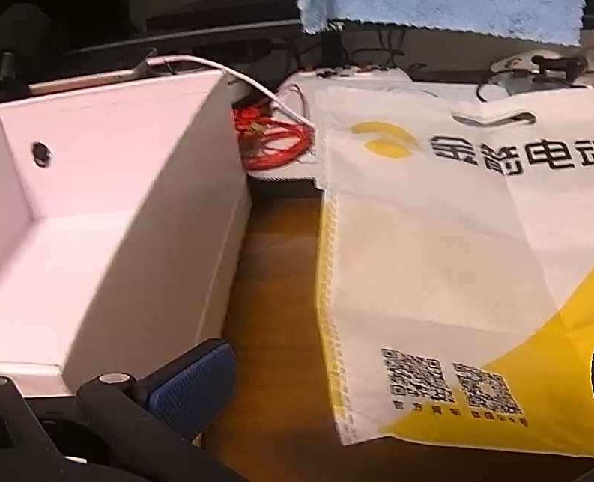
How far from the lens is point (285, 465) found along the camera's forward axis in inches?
9.82

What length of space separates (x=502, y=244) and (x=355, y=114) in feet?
0.501

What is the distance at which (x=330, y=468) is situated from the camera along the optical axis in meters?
0.244

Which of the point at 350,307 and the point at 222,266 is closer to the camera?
the point at 350,307

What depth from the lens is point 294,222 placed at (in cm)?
42.2

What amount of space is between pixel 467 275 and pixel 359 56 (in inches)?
17.06

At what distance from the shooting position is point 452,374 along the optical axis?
22.4 centimetres

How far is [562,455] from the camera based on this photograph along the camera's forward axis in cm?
22.1

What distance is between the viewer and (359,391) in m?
0.203

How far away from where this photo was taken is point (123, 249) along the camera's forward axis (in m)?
0.209

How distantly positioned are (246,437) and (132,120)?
0.256 m

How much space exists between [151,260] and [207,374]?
0.121m

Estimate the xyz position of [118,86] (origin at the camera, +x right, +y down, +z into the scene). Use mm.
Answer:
(-139, -113, 397)

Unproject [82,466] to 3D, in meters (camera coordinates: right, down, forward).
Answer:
(-0.032, 0.031, 0.070)

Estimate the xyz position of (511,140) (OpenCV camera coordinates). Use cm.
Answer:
(16.6, -7.9, 40.5)

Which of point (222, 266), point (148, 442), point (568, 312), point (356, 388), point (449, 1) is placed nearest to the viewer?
point (148, 442)

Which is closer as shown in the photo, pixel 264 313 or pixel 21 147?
pixel 264 313

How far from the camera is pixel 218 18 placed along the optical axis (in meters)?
0.547

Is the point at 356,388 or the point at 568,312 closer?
the point at 356,388

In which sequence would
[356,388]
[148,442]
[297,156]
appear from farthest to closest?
[297,156] → [356,388] → [148,442]

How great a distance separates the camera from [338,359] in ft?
0.719

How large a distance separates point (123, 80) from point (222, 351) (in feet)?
1.354

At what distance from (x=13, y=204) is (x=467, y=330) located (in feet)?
1.255
